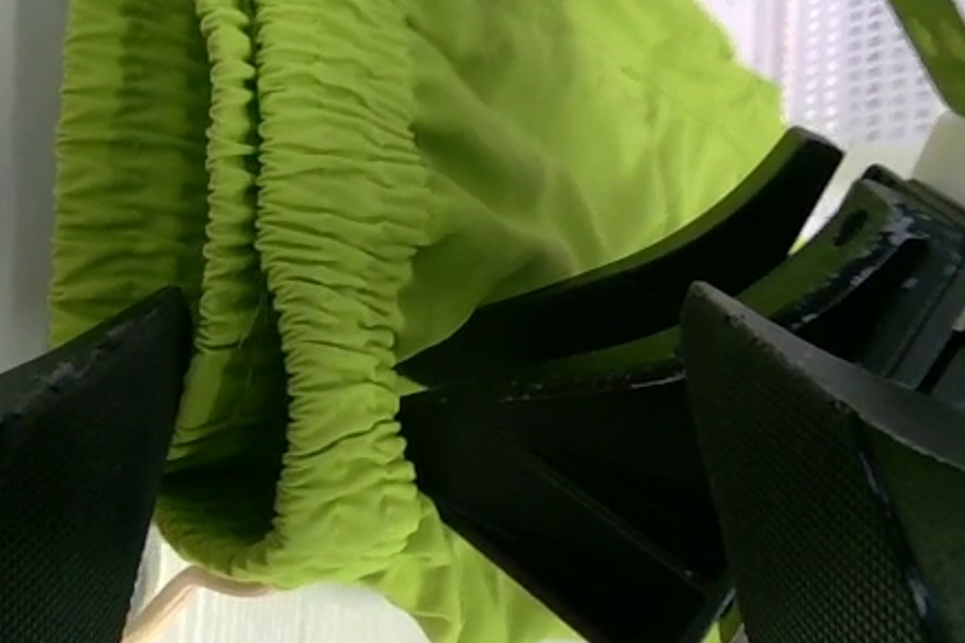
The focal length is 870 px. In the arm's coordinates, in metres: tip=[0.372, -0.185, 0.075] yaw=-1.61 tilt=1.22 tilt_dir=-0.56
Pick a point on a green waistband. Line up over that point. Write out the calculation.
Green waistband: at (314, 177)
Where the gripper would land: (390, 295)
Error right in the picture ≈ -0.016 m
Error up in the picture ≈ 0.020 m
Picture right, in the arm's axes = (cos(yaw), sin(yaw)) = (cos(-1.61), sin(-1.61)) = (-0.039, -0.999)
Picture up, in the arm's axes = (-sin(yaw), cos(yaw)) = (0.999, -0.039)
Move = error right × picture right + error up × picture up = -0.016 × (-0.039, -0.999) + 0.020 × (0.999, -0.039) = (0.021, 0.015) m
Goal = tip + move = (0.372, -0.185) + (0.021, 0.015) = (0.393, -0.170) m
Distance to move = √(0.021² + 0.015²) = 0.026 m
Lined up to begin with (within 0.02 m)? 0.026 ≥ 0.02, so no
